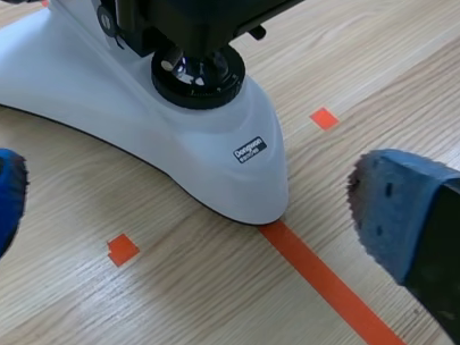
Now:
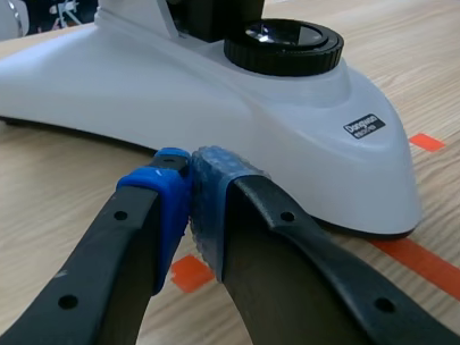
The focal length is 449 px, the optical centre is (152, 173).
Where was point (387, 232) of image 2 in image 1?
[257, 223]
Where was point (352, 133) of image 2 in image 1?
[238, 158]
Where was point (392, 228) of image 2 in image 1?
[261, 220]
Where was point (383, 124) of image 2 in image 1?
[265, 146]
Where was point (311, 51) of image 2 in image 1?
[214, 92]
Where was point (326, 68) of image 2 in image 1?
[227, 101]
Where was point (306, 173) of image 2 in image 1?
[204, 182]
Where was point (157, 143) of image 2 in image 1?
[101, 136]
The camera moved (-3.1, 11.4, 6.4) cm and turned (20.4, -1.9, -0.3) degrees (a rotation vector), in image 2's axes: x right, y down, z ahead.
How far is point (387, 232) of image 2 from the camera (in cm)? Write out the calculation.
In image 1: (257, 223)
Lens distortion: small
With the camera's turn undone = (257, 223) rotated by (-20.4, 1.9, 0.3) degrees = (285, 401)
Shift in y = 401 - 232 = 169 px
Pixels from centre = 401 - 173 = 228 px
Depth = (focal length × move down - pixels from centre × move ahead) / shift = (449 × 11.4 - 228 × 6.4) / 169 = (5118.6 - 1459.2) / 169 = 3659.4 / 169 = 21.7 cm
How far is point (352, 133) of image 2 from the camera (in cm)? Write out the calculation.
In image 1: (238, 158)
Lens distortion: small
With the camera's turn undone = (238, 158) rotated by (-20.4, 1.9, 0.3) degrees = (258, 324)
Shift in y = 324 - 133 = 191 px
Pixels from centre = 324 - 173 = 151 px
Depth = (focal length × move down - pixels from centre × move ahead) / shift = (449 × 11.4 - 151 × 6.4) / 191 = (5118.6 - 966.4) / 191 = 4152.2 / 191 = 21.7 cm
